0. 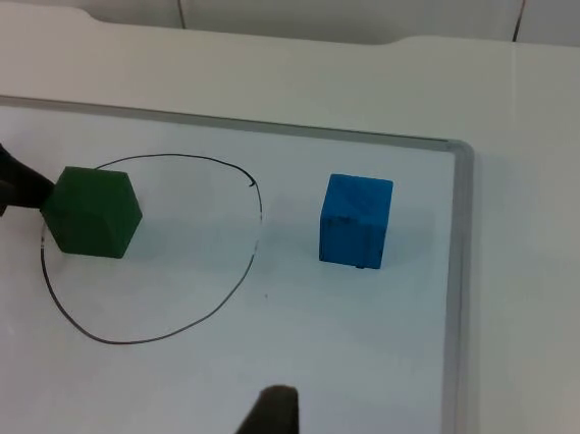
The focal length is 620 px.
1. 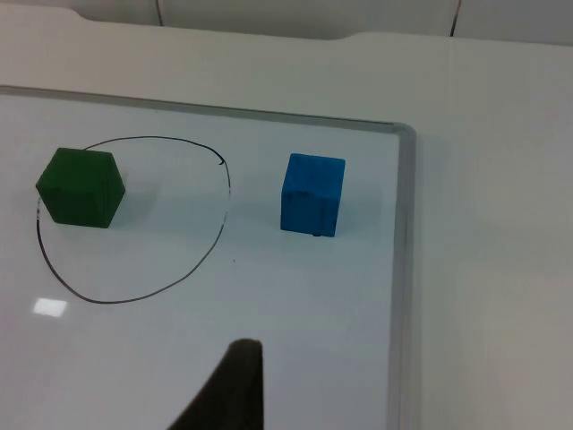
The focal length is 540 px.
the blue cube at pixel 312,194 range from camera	46 cm
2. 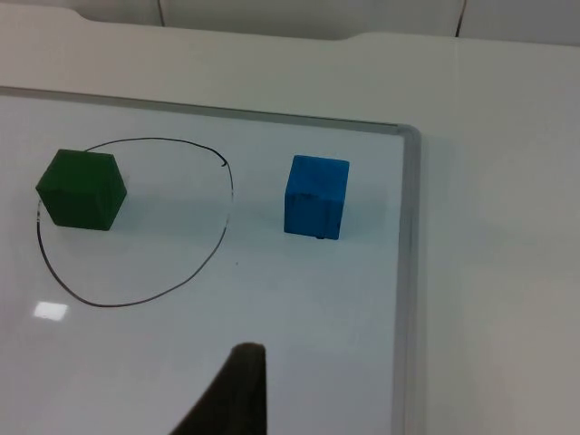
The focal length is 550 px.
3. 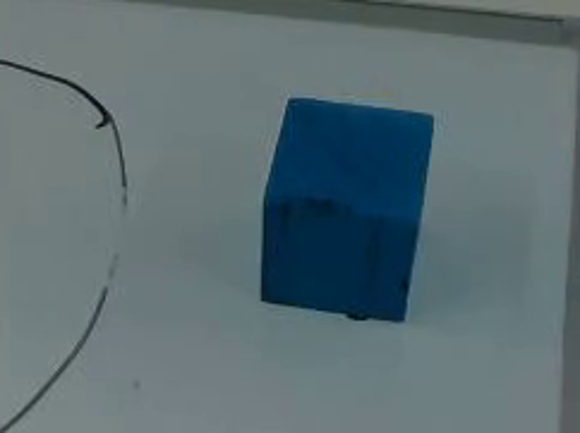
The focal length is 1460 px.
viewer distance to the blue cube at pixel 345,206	46 cm
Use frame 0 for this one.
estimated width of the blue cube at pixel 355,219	5 cm
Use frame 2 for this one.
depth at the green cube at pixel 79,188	46 cm
